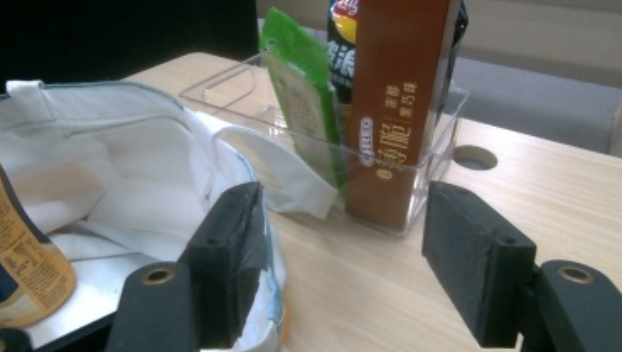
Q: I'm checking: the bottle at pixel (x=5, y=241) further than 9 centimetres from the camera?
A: yes
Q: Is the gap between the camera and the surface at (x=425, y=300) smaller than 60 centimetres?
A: yes
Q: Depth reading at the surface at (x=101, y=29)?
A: I'd estimate 122.4 centimetres.
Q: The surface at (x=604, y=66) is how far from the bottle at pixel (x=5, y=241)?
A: Estimated: 160.9 centimetres.
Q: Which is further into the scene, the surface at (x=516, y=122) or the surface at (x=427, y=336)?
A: I'd go with the surface at (x=516, y=122).
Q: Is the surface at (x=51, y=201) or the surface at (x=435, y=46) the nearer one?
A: The surface at (x=435, y=46), by the look of it.
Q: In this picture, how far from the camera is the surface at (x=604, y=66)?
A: Maybe 123.7 centimetres.
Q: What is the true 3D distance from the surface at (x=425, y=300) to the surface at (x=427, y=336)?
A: Somewhere around 2.8 centimetres.
